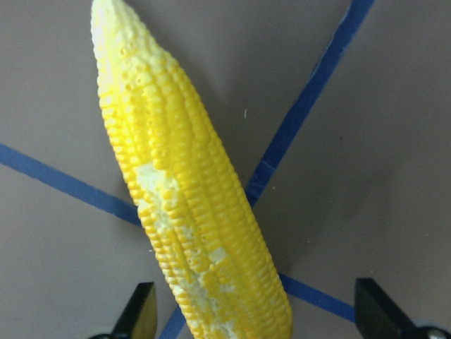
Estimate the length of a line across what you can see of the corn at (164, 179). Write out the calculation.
Real size: about 4.8 cm
Edge pixels: (131, 194), (227, 154)
Size in the image = sqrt((227 - 131)^2 + (194 - 154)^2) = 104 px
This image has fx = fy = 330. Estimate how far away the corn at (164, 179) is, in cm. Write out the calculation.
Depth = focal length * real size / size in the image = 330 * 4.8 / 104 = 15.2 cm
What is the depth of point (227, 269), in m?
0.153
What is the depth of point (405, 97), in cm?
18.2
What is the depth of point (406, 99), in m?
0.182
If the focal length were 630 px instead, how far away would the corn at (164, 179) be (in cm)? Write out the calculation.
Depth = focal length * real size / size in the image = 630 * 4.8 / 104 = 29.1 cm
